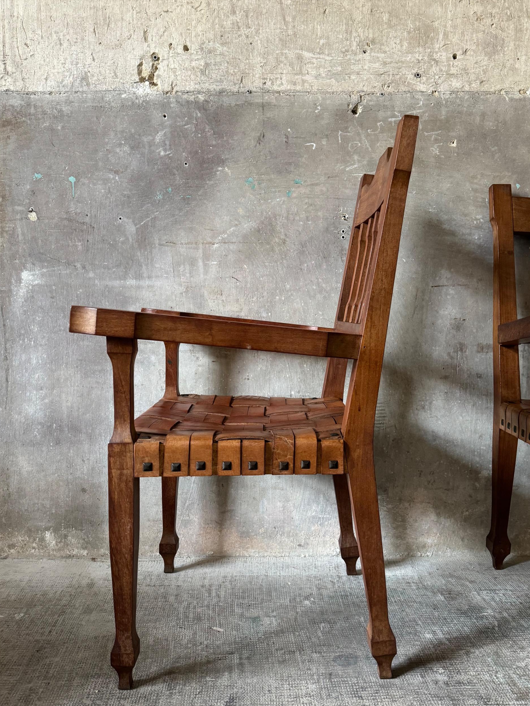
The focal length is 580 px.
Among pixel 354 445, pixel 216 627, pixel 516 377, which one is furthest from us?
pixel 516 377

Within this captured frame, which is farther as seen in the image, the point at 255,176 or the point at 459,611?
the point at 255,176

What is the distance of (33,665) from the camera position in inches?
52.4

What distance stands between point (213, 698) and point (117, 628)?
251 millimetres

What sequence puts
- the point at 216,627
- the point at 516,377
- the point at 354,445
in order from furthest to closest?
the point at 516,377 > the point at 216,627 > the point at 354,445

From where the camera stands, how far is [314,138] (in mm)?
1903

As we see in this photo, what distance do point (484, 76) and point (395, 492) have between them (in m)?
1.41

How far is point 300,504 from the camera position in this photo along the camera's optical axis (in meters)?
1.94

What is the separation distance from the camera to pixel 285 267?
75.6 inches

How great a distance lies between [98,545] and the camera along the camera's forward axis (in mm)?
1952

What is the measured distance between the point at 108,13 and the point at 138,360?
1121mm

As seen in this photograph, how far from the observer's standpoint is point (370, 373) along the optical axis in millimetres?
1271

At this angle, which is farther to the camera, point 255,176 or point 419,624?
point 255,176

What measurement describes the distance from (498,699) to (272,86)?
1.81 meters

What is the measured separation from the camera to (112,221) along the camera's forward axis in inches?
75.4

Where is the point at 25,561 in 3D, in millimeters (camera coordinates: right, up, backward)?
(-787, -687, -1912)

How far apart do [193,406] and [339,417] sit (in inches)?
16.5

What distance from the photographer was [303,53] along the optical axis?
1.89 metres

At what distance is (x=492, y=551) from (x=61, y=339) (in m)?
1.57

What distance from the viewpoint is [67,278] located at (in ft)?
6.30

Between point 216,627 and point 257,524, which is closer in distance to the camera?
point 216,627

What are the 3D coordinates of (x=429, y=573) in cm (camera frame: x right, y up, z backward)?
(52, -70, -181)

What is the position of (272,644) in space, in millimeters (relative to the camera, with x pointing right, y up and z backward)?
(19, -718, -1413)
